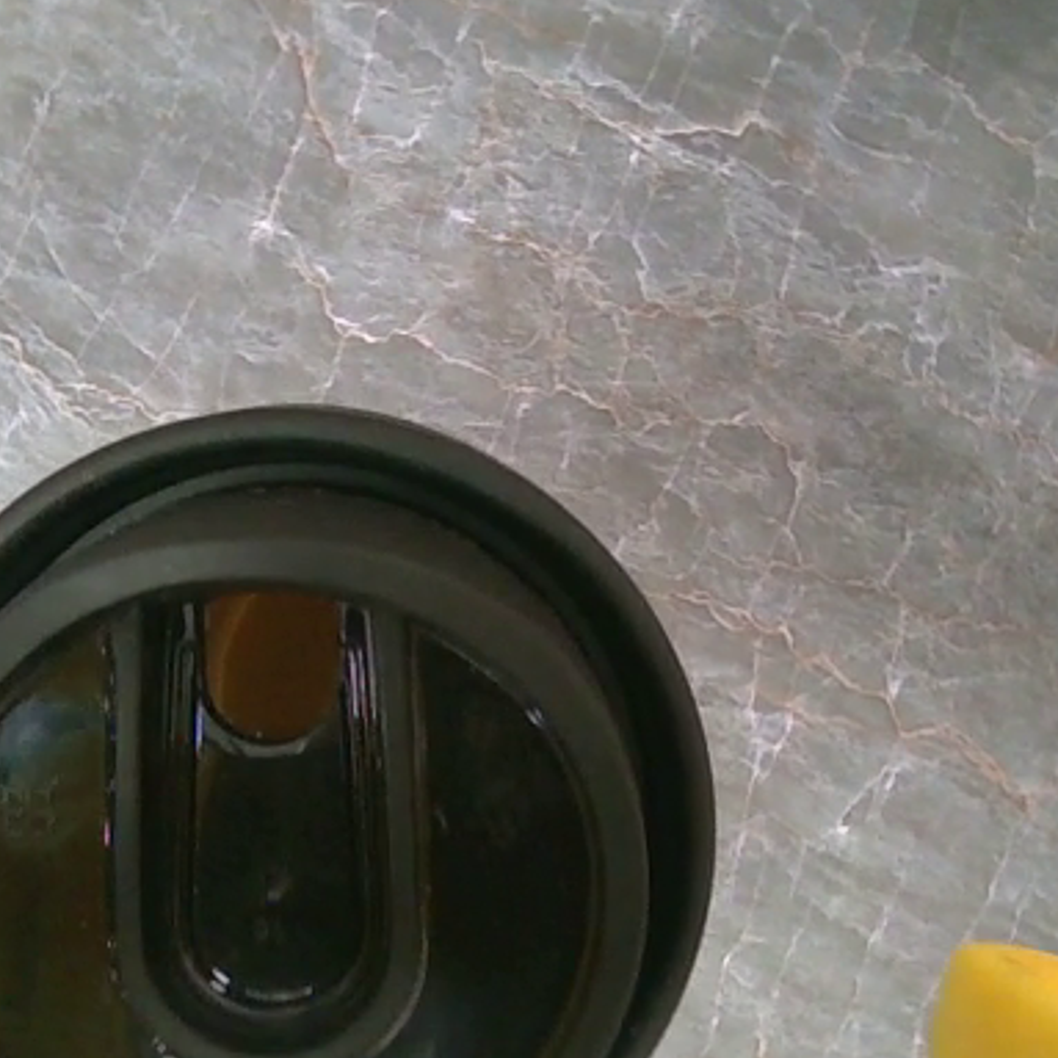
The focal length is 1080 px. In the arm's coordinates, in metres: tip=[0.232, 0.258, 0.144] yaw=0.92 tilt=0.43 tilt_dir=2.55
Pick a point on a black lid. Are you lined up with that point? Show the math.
Black lid: pixel (371, 1045)
Going straight down, the gripper lands at: (459, 959)
Offset right in the picture ≈ -0.008 m
Offset up in the picture ≈ -0.008 m
Picture right, in the arm's axes = (cos(yaw), sin(yaw)) = (cos(0.92), sin(0.92)) = (0.606, 0.796)
Picture up, in the arm's axes = (-sin(yaw), cos(yaw)) = (-0.796, 0.606)
Move = offset right * picture right + offset up * picture up = -0.008 * (0.606, 0.796) + (-0.008) * (-0.796, 0.606) = (0.002, -0.011) m
Goal = tip + move = (0.232, 0.258) + (0.002, -0.011) = (0.234, 0.247) m
Length of the move = sqrt(0.002^2 + (-0.011)^2) = 0.011 m
Lined up (within 0.02 m)? 0.011 < 0.02, so yes
